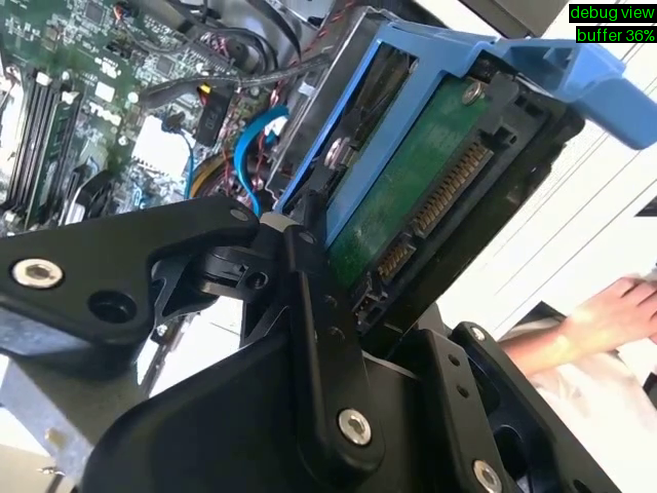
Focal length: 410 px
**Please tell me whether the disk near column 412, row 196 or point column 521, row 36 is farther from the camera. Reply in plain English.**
Ranking the disk near column 412, row 196 and point column 521, row 36 by depth, the farther comes out as point column 521, row 36.

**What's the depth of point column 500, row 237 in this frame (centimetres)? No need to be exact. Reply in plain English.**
The camera is separated from point column 500, row 237 by 43 cm.

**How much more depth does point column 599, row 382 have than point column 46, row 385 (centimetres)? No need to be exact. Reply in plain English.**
The offset in depth of point column 599, row 382 relative to point column 46, row 385 is 67 cm.

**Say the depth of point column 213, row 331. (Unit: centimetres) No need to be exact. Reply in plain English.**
The scene depth at point column 213, row 331 is 28 cm.

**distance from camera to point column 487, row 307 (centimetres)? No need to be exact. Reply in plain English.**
The camera sees point column 487, row 307 at a depth of 49 cm.

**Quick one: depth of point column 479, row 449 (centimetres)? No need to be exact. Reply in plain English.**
In camera coordinates, point column 479, row 449 has a depth of 7 cm.

